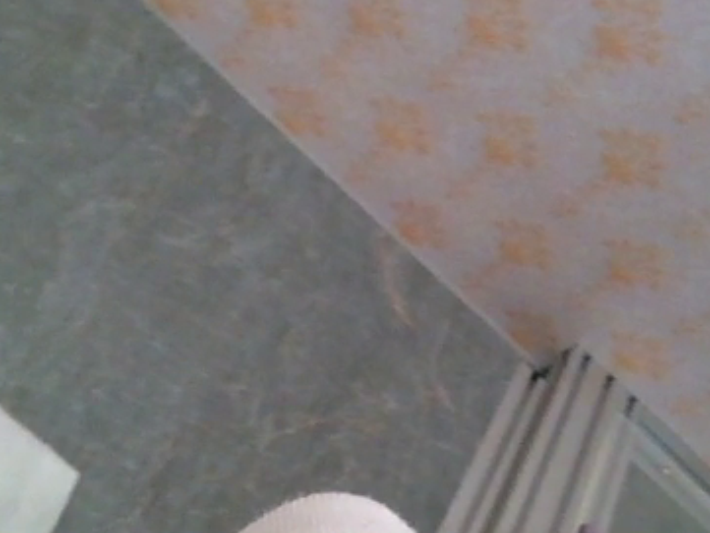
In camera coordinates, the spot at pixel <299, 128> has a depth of 27.0 in.
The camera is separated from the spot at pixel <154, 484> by 16.9 in.
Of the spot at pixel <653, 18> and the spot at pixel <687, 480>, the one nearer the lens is the spot at pixel <653, 18>.
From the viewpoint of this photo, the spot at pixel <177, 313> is 19.3 in away.
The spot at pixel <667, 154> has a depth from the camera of 21.4 in.
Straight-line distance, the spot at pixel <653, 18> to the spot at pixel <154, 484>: 16.5 in.
